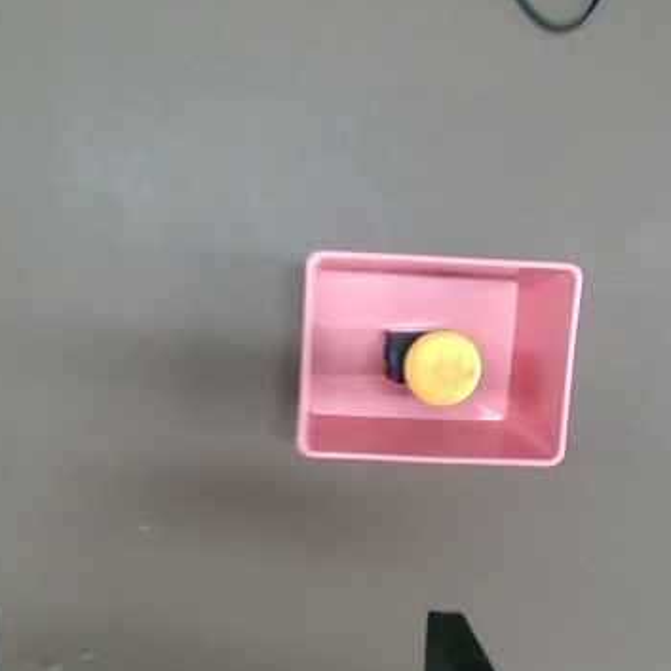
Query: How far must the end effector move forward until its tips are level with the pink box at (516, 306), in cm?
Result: 29.8 cm
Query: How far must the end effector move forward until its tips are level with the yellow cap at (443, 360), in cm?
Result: 21.8 cm
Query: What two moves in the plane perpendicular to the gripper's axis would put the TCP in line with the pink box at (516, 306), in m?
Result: right 0.169 m / up 0.060 m
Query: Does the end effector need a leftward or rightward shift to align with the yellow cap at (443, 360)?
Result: right
